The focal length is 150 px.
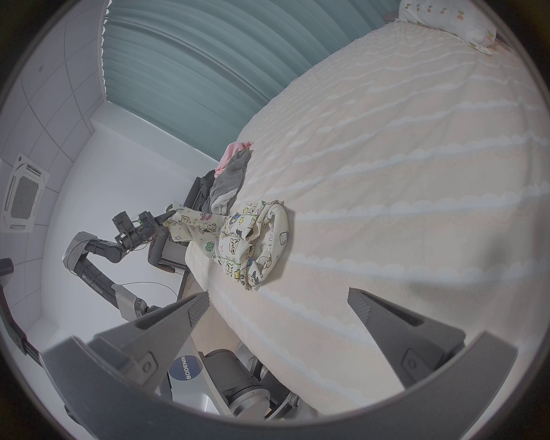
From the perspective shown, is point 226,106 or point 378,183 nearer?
point 378,183

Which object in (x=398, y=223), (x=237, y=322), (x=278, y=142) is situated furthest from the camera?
(x=278, y=142)

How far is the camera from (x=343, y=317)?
0.150 metres

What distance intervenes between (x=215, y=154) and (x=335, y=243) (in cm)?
277.1

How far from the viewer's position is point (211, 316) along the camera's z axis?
50.65 inches

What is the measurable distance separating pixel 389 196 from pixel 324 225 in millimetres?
104

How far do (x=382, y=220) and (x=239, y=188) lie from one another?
0.564 metres

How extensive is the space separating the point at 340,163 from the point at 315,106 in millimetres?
309

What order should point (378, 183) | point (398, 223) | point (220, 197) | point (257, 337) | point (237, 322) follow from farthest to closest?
point (220, 197) > point (237, 322) > point (257, 337) > point (378, 183) > point (398, 223)

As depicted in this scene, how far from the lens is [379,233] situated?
0.158m

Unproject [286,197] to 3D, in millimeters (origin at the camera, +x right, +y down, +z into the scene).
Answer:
(26, -52, 330)

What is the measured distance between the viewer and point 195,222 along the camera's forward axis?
459mm

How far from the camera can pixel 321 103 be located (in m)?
0.381

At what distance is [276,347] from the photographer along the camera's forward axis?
19.5 cm

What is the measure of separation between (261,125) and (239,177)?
0.515m

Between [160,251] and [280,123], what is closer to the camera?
[280,123]

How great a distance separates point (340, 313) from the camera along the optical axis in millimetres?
155

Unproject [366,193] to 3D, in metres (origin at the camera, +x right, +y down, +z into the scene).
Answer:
(0.130, -0.039, 0.189)

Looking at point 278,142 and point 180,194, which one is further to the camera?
point 180,194

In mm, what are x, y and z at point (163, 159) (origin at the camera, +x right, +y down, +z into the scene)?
(-1913, -1038, 2069)

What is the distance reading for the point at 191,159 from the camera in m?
2.318

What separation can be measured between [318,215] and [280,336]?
0.688 ft

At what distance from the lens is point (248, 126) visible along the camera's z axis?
1276mm
